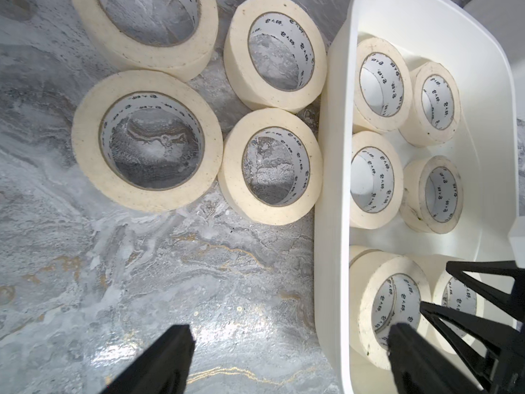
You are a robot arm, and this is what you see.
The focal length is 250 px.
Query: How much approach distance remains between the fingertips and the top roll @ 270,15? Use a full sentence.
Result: The forward distance from the fingertips along the approach axis to the top roll @ 270,15 is 0.256 metres.
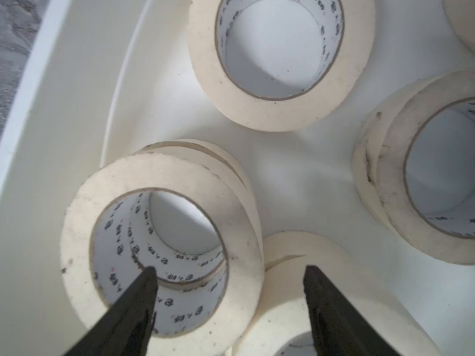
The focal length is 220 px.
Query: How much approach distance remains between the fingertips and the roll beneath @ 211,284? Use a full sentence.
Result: The forward distance from the fingertips along the approach axis to the roll beneath @ 211,284 is 0.034 metres.
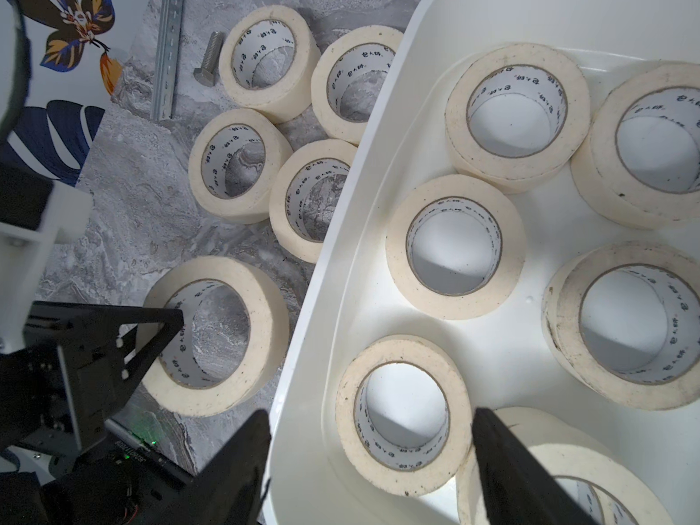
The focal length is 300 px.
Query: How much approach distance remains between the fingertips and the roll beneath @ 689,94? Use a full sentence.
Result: The forward distance from the fingertips along the approach axis to the roll beneath @ 689,94 is 0.209 metres.
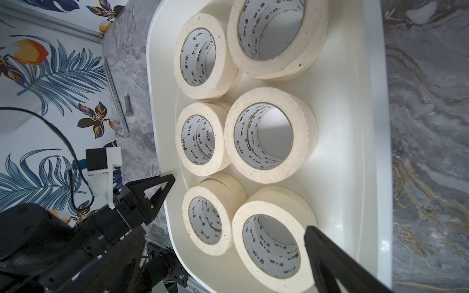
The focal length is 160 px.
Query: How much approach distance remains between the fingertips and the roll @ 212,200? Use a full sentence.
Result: The forward distance from the fingertips along the approach axis to the roll @ 212,200 is 0.146 metres.
